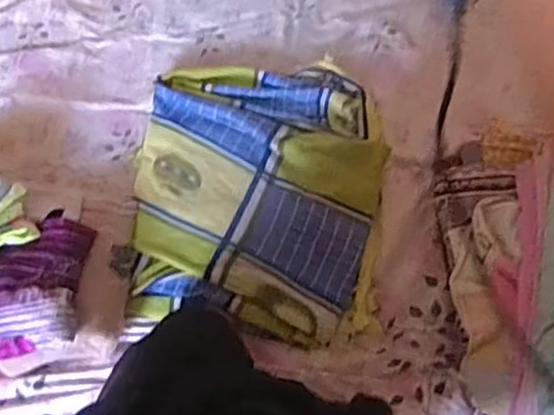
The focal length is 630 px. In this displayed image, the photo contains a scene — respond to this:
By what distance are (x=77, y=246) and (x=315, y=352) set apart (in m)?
0.374

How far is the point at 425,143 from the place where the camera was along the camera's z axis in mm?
1062

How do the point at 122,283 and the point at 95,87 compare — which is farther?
the point at 95,87

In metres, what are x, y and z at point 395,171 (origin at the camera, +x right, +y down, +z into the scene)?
(0.186, -0.057, 1.005)

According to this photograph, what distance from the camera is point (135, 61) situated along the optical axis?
105.7 centimetres

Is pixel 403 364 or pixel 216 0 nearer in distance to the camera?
pixel 403 364

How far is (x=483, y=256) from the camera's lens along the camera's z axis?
2.912 ft

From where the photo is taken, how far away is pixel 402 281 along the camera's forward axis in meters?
0.979

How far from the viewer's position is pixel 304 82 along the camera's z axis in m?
1.027

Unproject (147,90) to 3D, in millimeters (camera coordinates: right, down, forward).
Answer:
(-215, -195, 1048)

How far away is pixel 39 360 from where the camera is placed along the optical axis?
0.873 meters

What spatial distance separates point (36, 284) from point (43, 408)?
195 mm

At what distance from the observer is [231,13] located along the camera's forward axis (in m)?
1.087

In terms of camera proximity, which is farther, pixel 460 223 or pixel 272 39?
pixel 272 39

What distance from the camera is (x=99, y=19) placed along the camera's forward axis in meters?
1.076

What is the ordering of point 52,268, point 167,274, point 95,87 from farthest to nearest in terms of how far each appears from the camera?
point 95,87
point 167,274
point 52,268

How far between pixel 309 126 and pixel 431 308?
0.338m

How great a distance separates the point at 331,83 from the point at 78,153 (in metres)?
0.425

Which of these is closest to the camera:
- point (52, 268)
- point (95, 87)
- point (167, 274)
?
point (52, 268)

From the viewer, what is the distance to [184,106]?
39.16 inches

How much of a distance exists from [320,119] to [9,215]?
0.492 m

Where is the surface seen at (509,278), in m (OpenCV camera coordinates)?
(0.306, 0.093, 0.847)

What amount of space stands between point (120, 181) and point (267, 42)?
0.342 meters
